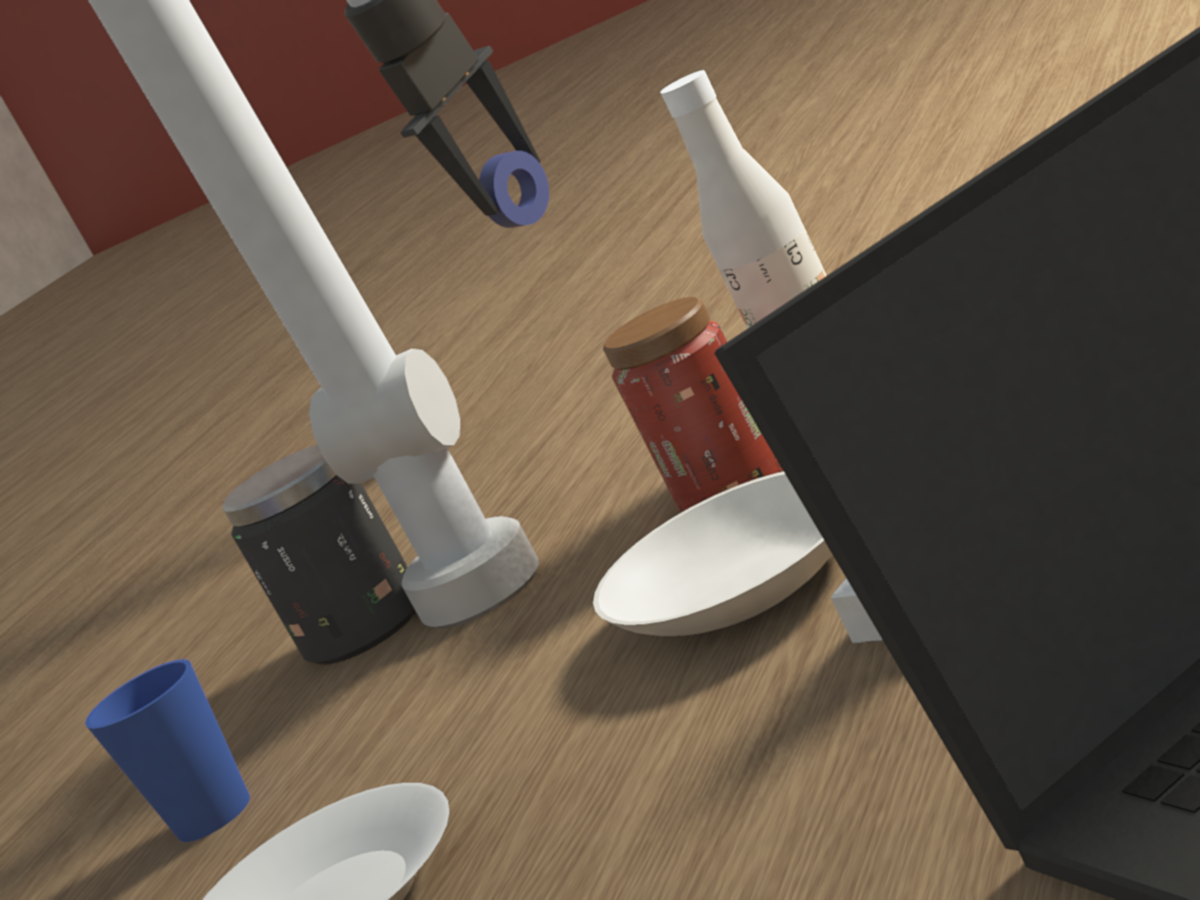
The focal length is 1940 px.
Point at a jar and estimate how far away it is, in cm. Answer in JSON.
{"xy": [320, 557], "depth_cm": 122.6}
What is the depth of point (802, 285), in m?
1.214
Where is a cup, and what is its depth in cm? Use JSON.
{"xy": [172, 749], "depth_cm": 107.0}
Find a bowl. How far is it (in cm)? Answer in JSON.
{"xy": [715, 563], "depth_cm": 109.0}
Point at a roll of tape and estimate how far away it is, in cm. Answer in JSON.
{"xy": [528, 184], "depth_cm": 159.2}
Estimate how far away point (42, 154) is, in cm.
524.2
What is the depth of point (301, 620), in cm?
124.4
